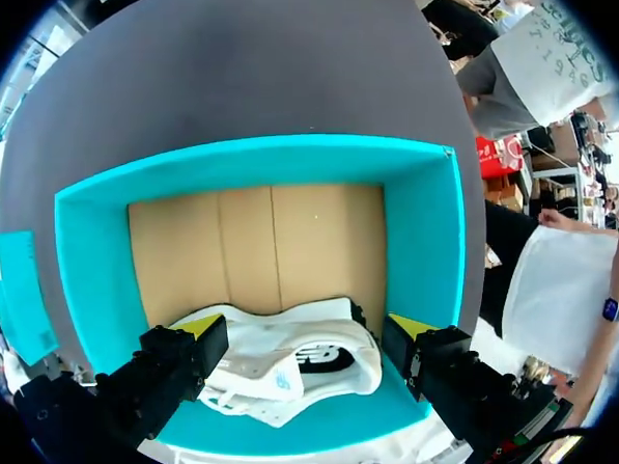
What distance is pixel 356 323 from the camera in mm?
223

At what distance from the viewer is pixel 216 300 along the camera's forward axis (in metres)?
0.256

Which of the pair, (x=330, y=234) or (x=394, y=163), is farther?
(x=330, y=234)

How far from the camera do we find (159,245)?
24.1 centimetres

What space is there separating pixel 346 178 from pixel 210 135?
0.184 m

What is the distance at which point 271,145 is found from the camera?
12.7 centimetres

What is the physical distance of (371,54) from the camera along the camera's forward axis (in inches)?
10.71

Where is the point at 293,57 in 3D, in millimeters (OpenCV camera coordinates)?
(-23, -266, 256)

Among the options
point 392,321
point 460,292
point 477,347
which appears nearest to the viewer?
point 392,321

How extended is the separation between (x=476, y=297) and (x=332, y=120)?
41.3cm

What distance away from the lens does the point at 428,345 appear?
0.213ft

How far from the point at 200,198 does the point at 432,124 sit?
37.1 cm

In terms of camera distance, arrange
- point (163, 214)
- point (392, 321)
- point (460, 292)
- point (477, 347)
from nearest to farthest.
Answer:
1. point (392, 321)
2. point (460, 292)
3. point (163, 214)
4. point (477, 347)

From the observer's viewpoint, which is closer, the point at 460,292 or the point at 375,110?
the point at 460,292

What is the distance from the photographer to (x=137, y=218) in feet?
0.767

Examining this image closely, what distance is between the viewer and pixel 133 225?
0.233m

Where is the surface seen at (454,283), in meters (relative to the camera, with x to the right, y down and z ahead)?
(0.126, 0.044, 0.156)

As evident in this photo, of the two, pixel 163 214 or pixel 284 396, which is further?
pixel 163 214

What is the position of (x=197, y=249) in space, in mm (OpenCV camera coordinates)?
(-140, 22, 249)

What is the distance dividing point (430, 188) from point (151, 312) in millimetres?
382

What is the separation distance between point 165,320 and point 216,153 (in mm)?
260

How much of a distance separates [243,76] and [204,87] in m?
0.059

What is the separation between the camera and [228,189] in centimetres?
25.0
